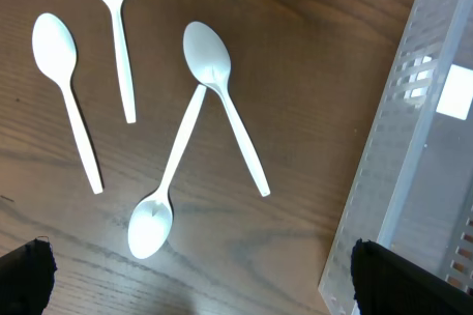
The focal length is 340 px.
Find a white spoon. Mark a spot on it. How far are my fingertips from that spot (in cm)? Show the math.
Where the fingertips would meet: pixel (195, 259), depth ≈ 9.5 cm
White spoon: pixel (204, 50), depth ≈ 29.9 cm
Ahead = object depth - fingertip depth = 29.9 - 9.5 = 20.4 cm
Right of the fingertips ≈ 0.6 cm
Down from the fingertips ≈ -11.3 cm
Distance = √(ahead² + right² + down²) = √(20.4² + 0.6² + (-11.3)²) = 23.3 cm
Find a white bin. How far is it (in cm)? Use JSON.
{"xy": [437, 201], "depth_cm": 30.5}
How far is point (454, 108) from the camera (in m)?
0.302
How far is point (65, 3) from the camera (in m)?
0.299
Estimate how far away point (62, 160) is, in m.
0.305
